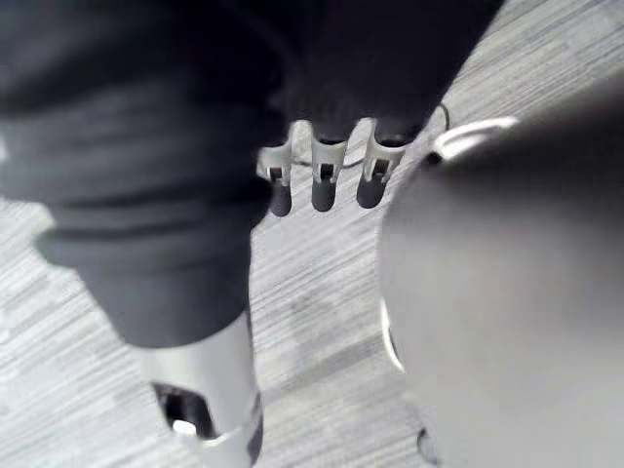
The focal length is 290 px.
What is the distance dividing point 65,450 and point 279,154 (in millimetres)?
893

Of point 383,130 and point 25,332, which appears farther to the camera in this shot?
point 25,332

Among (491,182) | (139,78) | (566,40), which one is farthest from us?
(566,40)

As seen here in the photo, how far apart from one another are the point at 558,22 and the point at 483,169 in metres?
0.63

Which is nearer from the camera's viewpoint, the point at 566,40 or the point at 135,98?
the point at 135,98

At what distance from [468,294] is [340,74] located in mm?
65

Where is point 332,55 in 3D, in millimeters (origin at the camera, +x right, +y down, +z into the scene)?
(6, -42, 66)

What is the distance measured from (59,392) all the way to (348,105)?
90.7 cm

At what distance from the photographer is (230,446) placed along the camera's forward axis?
8.2cm

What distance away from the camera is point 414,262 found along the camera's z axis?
0.10 meters

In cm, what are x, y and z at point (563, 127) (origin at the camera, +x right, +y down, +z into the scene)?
(5.8, -2.6, 6.6)

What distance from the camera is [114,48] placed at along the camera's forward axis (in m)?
0.04

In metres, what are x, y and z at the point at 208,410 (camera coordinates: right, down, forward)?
(-0.024, 0.042, 0.074)

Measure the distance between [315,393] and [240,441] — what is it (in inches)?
18.60

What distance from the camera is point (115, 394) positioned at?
0.63 metres

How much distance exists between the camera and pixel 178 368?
0.220 feet

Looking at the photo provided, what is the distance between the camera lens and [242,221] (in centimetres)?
6.2

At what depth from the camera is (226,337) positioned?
0.229 ft

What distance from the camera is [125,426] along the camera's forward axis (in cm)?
61.2

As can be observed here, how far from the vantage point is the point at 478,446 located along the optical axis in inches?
3.55

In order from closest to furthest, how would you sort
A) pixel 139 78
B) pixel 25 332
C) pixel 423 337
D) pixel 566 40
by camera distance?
1. pixel 139 78
2. pixel 423 337
3. pixel 566 40
4. pixel 25 332

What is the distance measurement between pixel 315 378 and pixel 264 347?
0.351 ft

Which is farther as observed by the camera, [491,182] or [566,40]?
[566,40]
